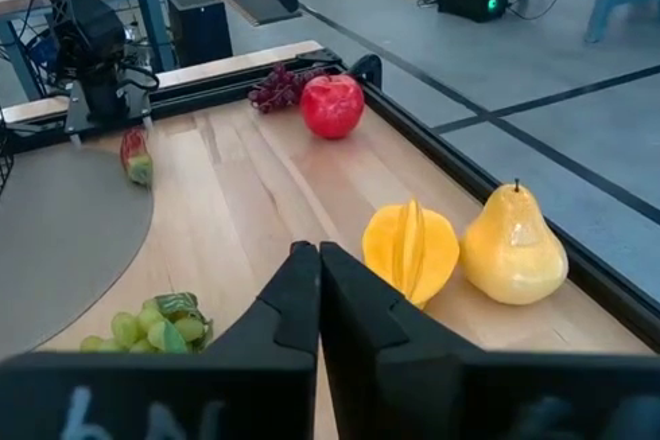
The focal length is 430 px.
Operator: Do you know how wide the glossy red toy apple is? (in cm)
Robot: 7.7 centimeters
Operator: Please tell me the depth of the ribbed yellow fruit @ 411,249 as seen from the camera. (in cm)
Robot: 33.2 centimeters
